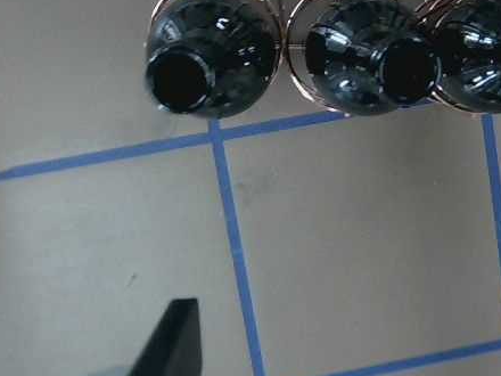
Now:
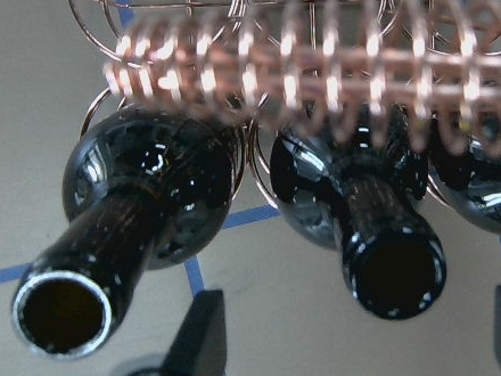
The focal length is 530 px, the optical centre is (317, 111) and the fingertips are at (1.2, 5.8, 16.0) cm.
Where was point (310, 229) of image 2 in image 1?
[338, 95]
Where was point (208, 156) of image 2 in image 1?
[260, 36]
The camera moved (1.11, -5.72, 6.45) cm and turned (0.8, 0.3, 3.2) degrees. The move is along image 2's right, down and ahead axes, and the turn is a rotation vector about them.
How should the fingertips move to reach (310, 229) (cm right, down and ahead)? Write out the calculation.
In image 1: (338, 95)
Lens distortion: small
Without the rotation = (338, 95) rotated by (-0.8, -0.3, -3.2) degrees = (334, 101)
Parallax in y = 101 - 229 = -128 px
Pixels from centre = 101 - 111 = -10 px
Depth = (focal length * move down - pixels from centre * move ahead) / parallax = (530 * (-5.72) - (-10) * 6.45) / (-128) = (-3031.6 - (-64.5)) / (-128) = -2967.1 / (-128) = 23.2 cm
Right of the camera = (x - centre x) * depth / focal length = (310 - 317) * 23.2 / 530 = -0.3 cm
Down from the camera = (y - centre y) * depth / focal length = (229 - 111) * 23.2 / 530 = 5.2 cm
From the fingertips = (right, down, depth) - fingertips = (-0.3, 5.2, 23.2) - (1.2, 5.8, 16.0) = (-1.5, -0.6, 7.2) cm
Would closing now pinch that exact spot? no
